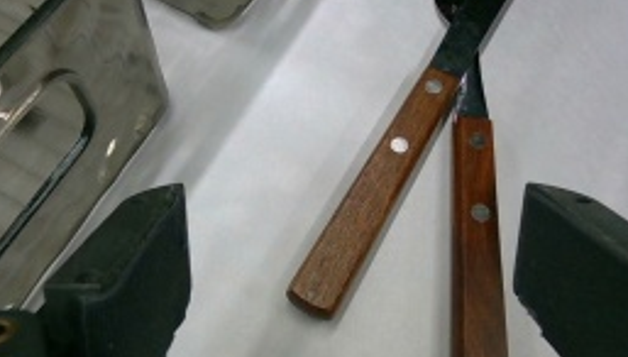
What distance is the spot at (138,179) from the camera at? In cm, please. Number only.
17.9
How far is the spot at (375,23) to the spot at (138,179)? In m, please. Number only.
0.110
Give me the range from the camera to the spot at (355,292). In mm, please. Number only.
168
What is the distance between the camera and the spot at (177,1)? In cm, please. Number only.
20.2
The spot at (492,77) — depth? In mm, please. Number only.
206
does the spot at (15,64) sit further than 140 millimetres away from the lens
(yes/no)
No.
